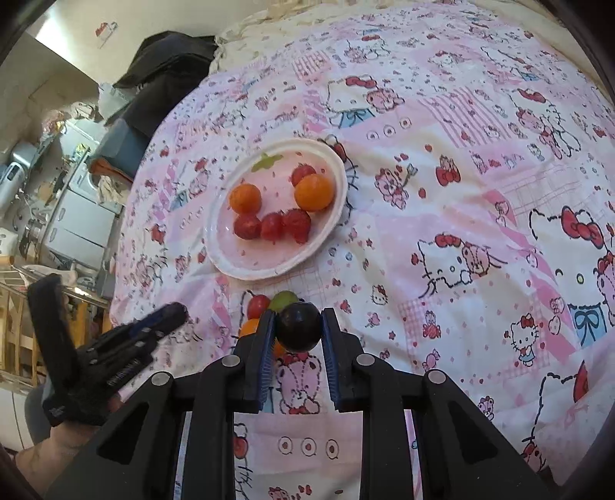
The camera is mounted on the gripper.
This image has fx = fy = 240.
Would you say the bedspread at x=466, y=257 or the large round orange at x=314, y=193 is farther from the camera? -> the large round orange
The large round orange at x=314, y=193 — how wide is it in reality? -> 1.7 inches
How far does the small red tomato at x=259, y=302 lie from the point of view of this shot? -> 9.2 inches
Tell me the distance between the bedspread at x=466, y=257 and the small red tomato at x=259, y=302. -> 7.7 inches
